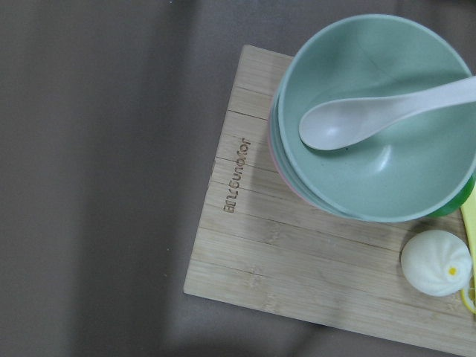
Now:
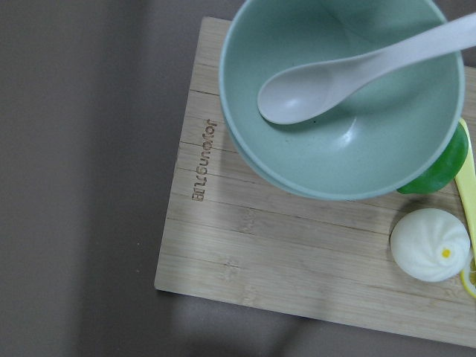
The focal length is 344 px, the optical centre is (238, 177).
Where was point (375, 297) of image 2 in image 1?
[385, 308]
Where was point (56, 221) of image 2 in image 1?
[92, 224]
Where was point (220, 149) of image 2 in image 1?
[252, 166]
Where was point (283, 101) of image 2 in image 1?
[322, 130]
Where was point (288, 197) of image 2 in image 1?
[312, 213]
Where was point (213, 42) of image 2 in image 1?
[252, 69]
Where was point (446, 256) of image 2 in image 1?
[452, 273]
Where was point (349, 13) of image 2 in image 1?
[385, 57]
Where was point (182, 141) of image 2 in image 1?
[218, 157]
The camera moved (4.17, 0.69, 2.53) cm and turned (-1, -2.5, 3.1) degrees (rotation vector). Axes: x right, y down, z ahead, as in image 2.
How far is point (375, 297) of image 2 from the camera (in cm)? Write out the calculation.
Same point in image 1: (385, 308)
Lens distortion: small
Corrected for the turn = (385, 308) rotated by (1, 2.5, -3.1) degrees = (409, 295)
Parallax in x = 409 - 375 = 34 px
Pixels from centre = 409 - 238 = 171 px
Depth = (focal length × move right - pixels from centre × move ahead) / parallax = (344 × 4.17 - 171 × 2.53) / 34 = (1434.48 - 432.63) / 34 = 1001.85 / 34 = 29.5 cm
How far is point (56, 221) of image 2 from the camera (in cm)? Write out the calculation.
Same point in image 1: (92, 224)
Lens distortion: small
Corrected for the turn = (92, 224) rotated by (1, 2.5, -3.1) degrees = (112, 224)
Parallax in x = 112 - 56 = 56 px
Pixels from centre = 112 - 238 = -126 px
Depth = (focal length × move right - pixels from centre × move ahead) / parallax = (344 × 4.17 - (-126) × 2.53) / 56 = (1434.48 - (-318.78)) / 56 = 1753.26 / 56 = 31.3 cm
